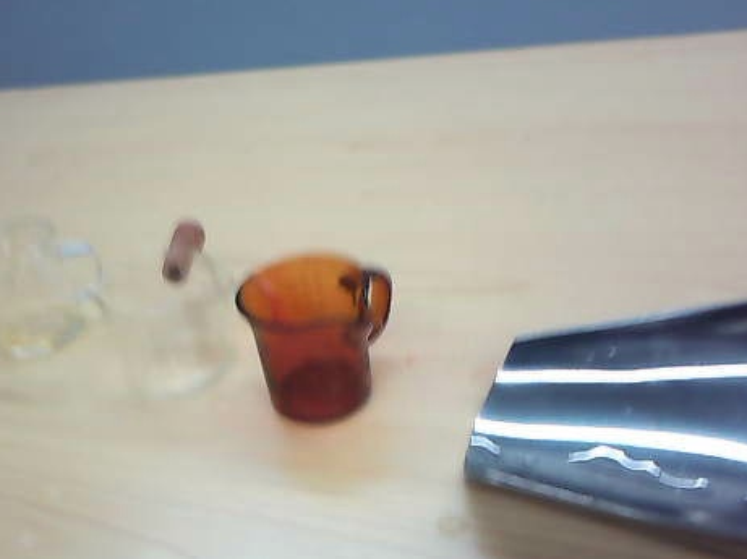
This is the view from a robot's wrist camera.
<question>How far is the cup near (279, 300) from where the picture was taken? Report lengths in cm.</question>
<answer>33.7 centimeters</answer>
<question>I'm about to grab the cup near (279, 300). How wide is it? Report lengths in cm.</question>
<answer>6.4 centimeters</answer>
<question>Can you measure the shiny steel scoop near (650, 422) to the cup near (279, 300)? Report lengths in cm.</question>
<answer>16.1 centimeters</answer>
